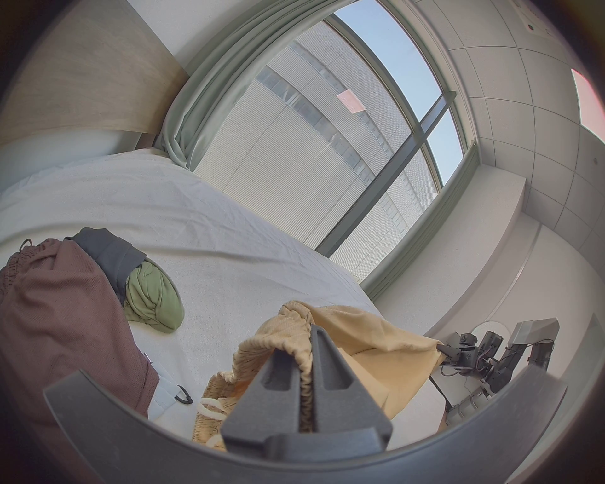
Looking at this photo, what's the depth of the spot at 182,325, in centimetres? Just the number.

23.9

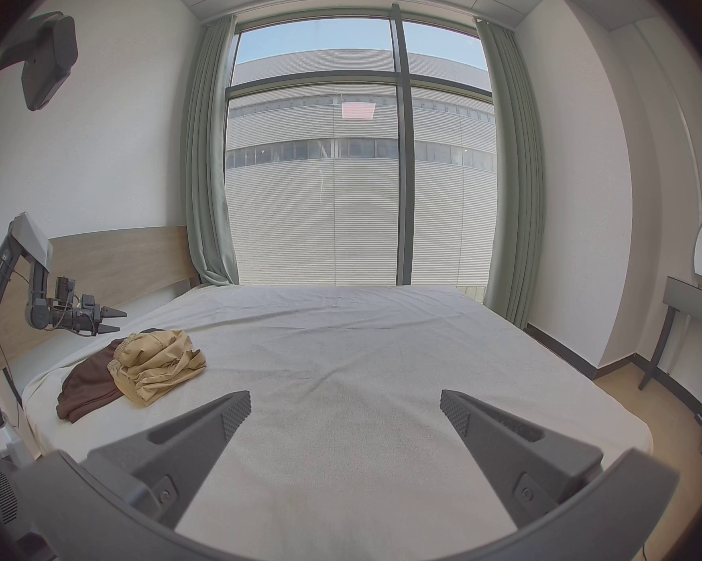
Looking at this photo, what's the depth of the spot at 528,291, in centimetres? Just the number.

139.6

